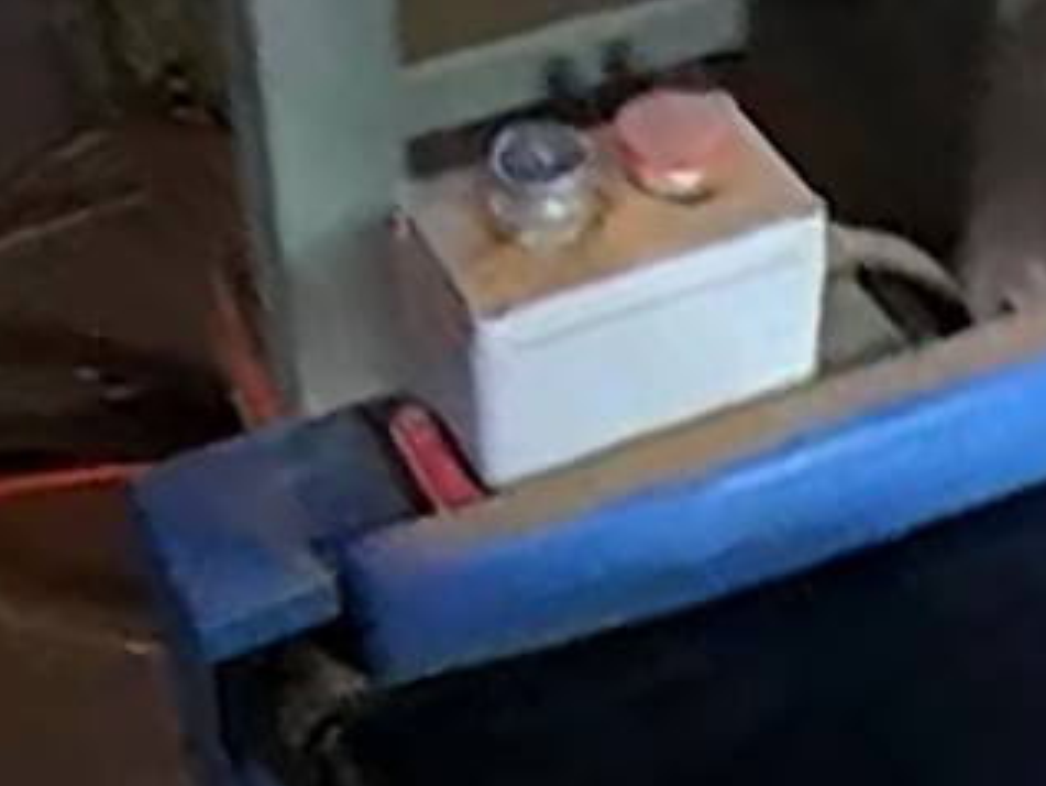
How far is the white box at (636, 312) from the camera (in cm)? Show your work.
Opposite edges: (404, 348), (824, 201)
True span ≈ 14.9 cm
Apparent span = √((824 - 404)² + (348 - 201)²) = 445 px
Focal length ≈ 2220 px
Distance = focal length · true span / apparent span = 2220 · 14.9 / 445 = 74.3 cm
